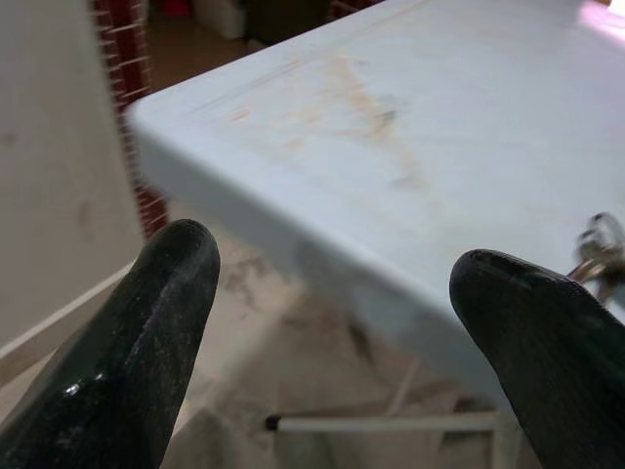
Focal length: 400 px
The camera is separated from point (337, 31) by 36.4 cm.
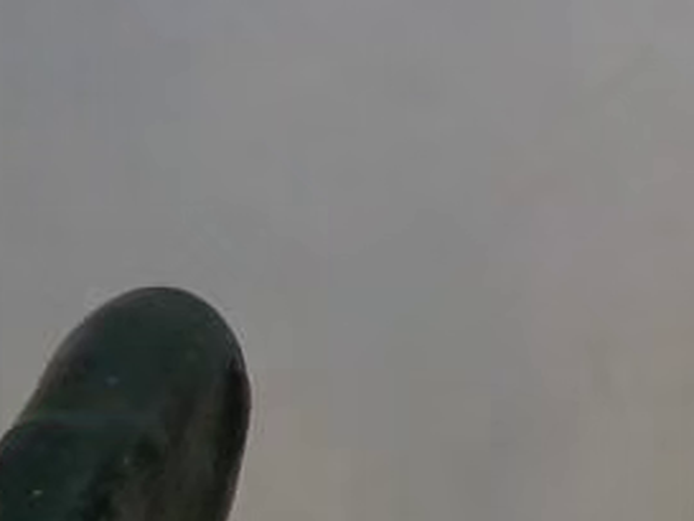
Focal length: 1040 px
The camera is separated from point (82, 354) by 9.2 cm.
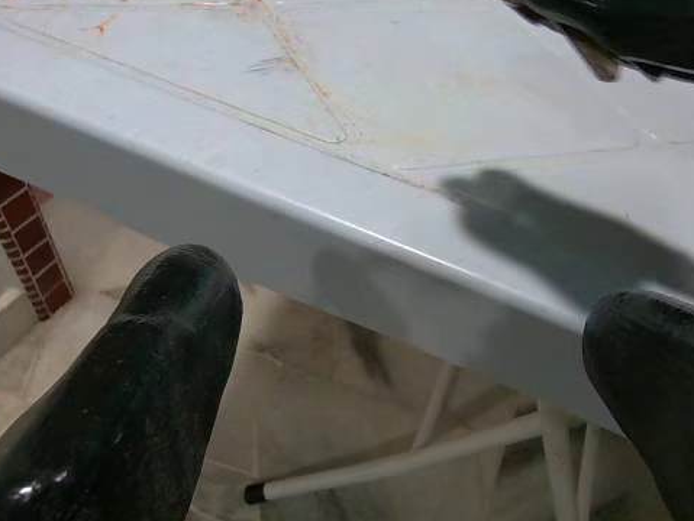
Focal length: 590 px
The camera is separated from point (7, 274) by 85.7 cm.
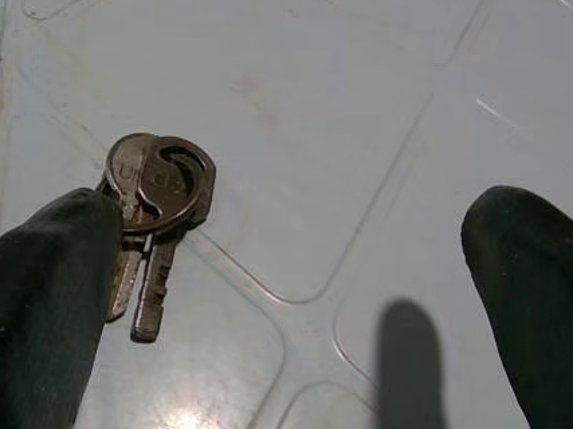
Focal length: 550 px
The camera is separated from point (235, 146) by 14.3 cm.
